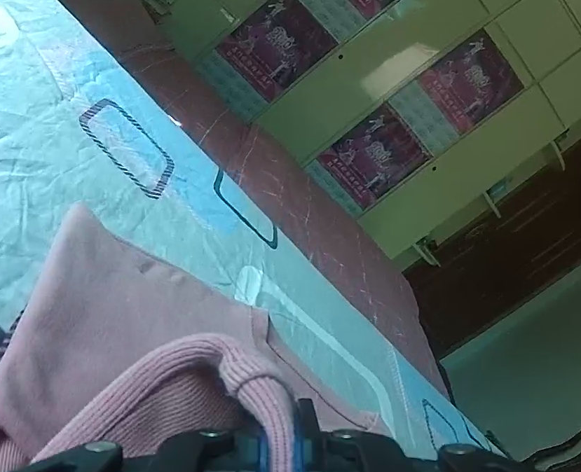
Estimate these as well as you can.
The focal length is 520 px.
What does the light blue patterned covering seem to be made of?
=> It seems to be made of fabric.
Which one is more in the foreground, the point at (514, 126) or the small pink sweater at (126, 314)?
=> small pink sweater at (126, 314)
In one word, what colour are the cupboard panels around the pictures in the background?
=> Green
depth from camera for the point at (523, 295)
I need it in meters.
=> 3.55
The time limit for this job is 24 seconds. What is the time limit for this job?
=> 24 seconds
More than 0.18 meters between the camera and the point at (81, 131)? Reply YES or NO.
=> YES.
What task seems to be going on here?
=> Folding or arranging clothing
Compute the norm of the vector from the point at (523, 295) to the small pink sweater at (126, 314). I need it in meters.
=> 3.72
